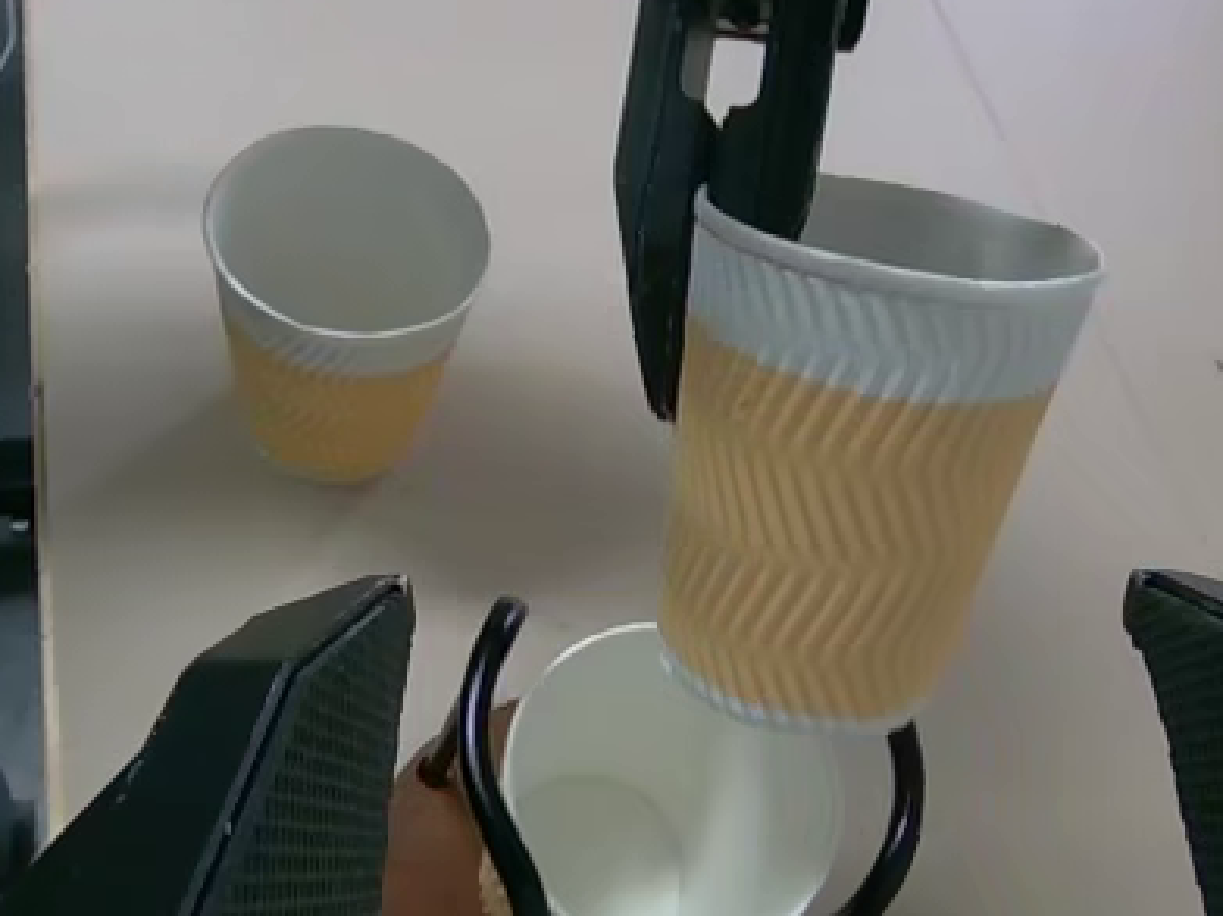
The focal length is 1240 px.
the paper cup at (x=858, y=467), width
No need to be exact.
To grasp the paper cup at (x=858, y=467), the gripper must open about 6 centimetres.
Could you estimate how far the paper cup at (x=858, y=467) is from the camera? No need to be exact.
The paper cup at (x=858, y=467) lies at roughly 20 centimetres from the camera.
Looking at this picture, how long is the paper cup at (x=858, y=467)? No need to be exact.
The maximum extent of the paper cup at (x=858, y=467) is roughly 10 centimetres.
